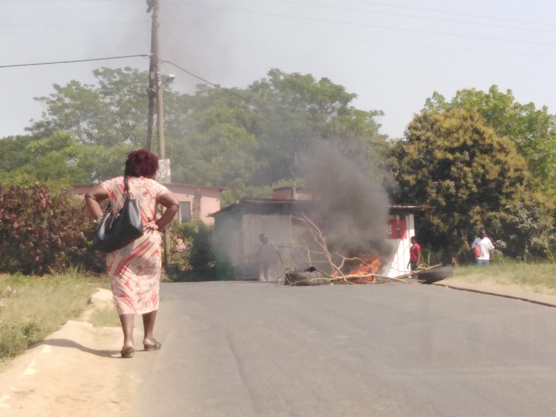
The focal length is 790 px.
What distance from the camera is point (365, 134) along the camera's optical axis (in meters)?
64.5

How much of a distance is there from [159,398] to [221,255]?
2701 cm

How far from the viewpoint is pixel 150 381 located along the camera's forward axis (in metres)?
7.08

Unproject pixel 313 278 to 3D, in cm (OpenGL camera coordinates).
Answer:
(92, -184, -2070)

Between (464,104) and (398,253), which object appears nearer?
(398,253)

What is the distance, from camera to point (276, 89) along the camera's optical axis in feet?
239

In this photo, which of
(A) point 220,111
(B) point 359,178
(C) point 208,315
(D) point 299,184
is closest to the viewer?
(C) point 208,315

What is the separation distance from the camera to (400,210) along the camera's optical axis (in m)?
30.5

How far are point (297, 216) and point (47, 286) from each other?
1359cm

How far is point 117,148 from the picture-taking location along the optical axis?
59688 mm

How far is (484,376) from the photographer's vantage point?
7051 mm

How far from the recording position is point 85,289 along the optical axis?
1577cm

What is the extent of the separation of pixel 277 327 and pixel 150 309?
2685 millimetres

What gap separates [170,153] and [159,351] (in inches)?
2119

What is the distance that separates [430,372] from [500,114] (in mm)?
37678

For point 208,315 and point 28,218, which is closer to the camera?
point 208,315

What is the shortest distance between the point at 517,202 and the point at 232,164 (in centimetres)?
3337

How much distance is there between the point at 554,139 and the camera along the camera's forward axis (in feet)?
138

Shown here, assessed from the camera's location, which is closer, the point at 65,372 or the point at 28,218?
the point at 65,372

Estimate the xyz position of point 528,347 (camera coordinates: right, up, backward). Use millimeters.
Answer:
(2710, -1510, -8570)

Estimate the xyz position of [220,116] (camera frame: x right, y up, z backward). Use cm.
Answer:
(-507, 810, -6975)

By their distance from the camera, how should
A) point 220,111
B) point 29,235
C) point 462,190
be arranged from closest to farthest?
point 29,235
point 462,190
point 220,111

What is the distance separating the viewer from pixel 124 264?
305 inches
